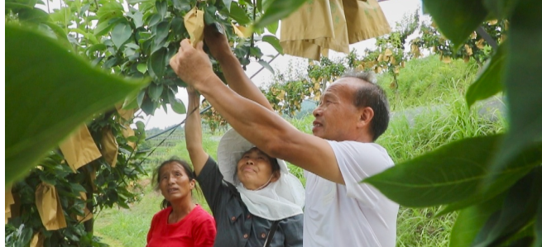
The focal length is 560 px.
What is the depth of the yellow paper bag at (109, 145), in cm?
164.6
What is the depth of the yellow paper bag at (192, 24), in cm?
105.0
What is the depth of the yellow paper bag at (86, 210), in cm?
178.2
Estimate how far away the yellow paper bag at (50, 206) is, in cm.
149.9
